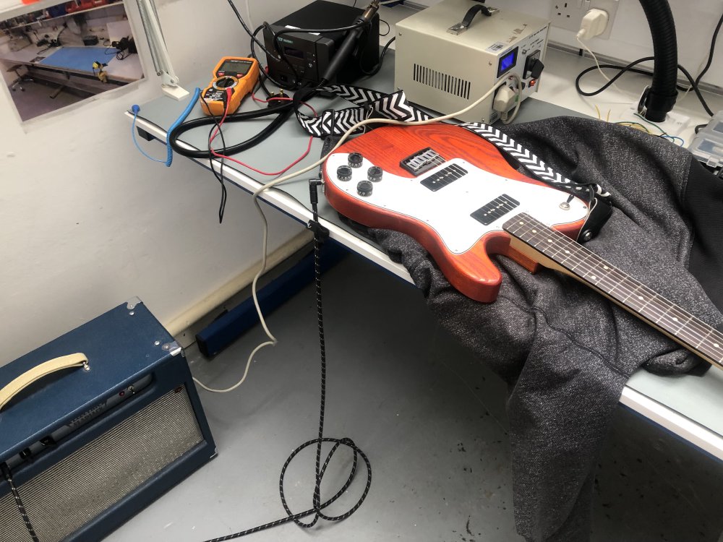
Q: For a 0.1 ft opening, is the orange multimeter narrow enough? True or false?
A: false
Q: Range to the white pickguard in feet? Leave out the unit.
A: 4.1
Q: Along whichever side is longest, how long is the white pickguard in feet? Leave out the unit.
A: 1.3
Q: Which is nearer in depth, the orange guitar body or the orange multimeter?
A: orange guitar body
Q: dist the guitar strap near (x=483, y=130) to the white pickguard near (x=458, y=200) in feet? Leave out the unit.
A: 0.7
